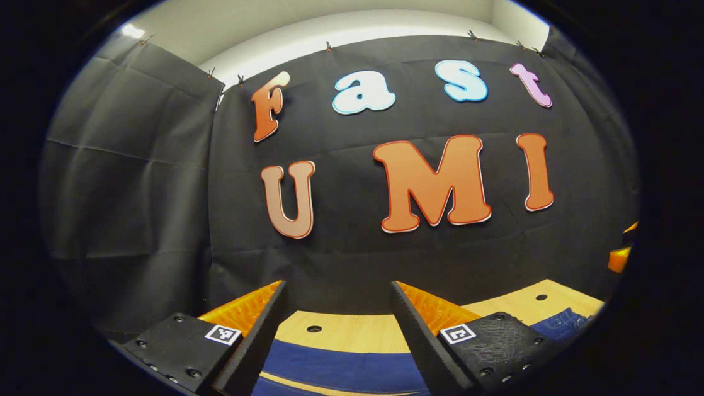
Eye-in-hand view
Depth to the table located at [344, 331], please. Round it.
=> The camera sees the table located at [344, 331] at a depth of 57 centimetres.
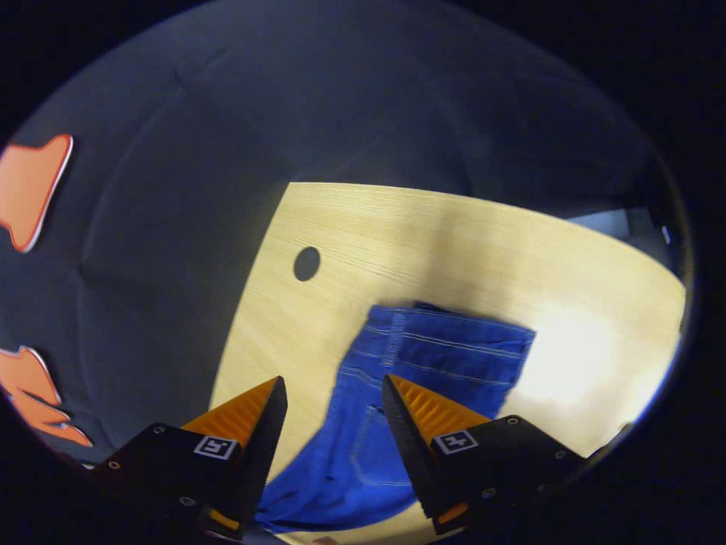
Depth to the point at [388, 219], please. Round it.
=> The camera sees the point at [388, 219] at a depth of 32 centimetres.
